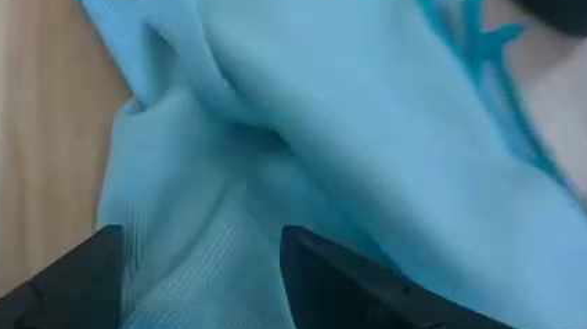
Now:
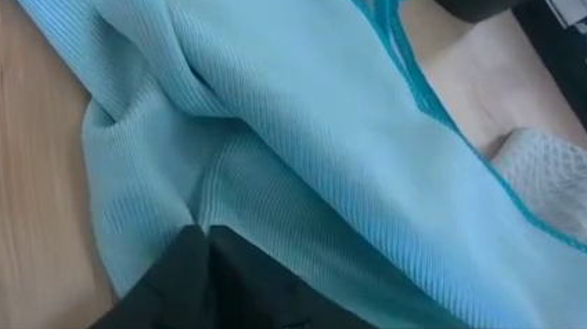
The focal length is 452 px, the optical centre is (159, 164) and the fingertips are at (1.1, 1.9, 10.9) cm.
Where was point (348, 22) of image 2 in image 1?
[431, 60]
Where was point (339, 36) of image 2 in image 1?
[416, 70]
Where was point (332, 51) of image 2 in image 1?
[408, 87]
